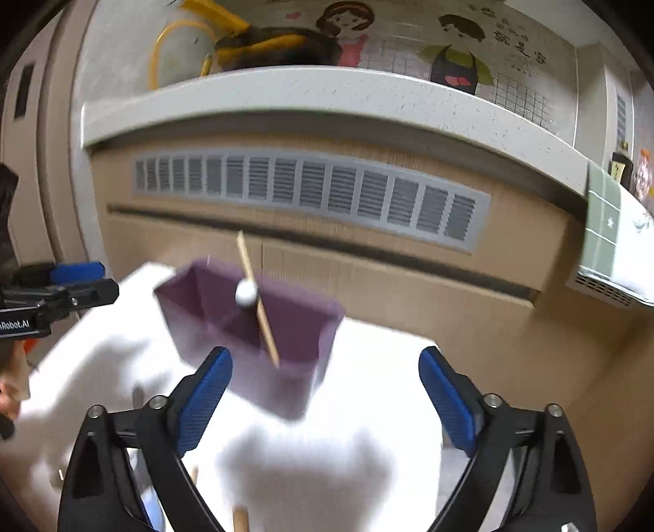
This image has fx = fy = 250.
Q: depth of the chopstick at pixel column 260, row 308
Give it in cm. Answer in a sentence.
A: The chopstick at pixel column 260, row 308 sits about 24.6 centimeters away.
Q: What's the distance to point column 297, row 243 from the camera position (cm)? Tell me briefly.
A: Close to 35.8 centimeters.
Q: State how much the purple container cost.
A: I can't tell what the purple container cost from the photo.
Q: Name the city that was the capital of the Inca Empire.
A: Cusco was the capital of the Inca Empire.
Q: Work out how far point column 202, row 284 is from the camera's viewpoint. Give it in cm. Answer in a sentence.
A: It's about 27.9 centimeters away.
Q: What's the depth of point column 534, row 205 in this frame (cm)? Answer in a sentence.
A: The camera is 23.3 centimeters from point column 534, row 205.
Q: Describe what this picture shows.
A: A black gripper with blue pads faces a bright white surface holding a purple container with a wooden stick in it, while a curved counter with a vent below it and cartoon figures on the wall appear behind.
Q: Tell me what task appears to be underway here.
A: The robot seems to be putting wooden sticks into a container or taking them out of it.
